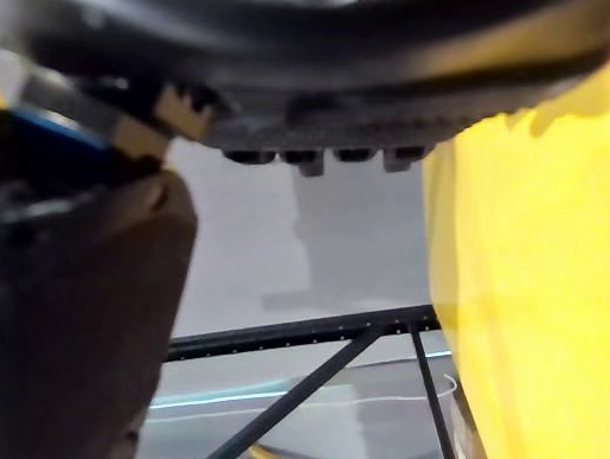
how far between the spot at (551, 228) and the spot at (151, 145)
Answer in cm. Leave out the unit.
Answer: 20.9
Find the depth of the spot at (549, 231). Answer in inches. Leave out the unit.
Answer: 7.8
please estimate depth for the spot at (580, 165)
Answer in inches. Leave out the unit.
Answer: 6.5
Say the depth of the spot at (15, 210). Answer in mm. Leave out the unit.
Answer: 40
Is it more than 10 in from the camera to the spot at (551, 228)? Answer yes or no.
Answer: No.
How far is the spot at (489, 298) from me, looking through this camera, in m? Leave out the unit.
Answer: 0.306
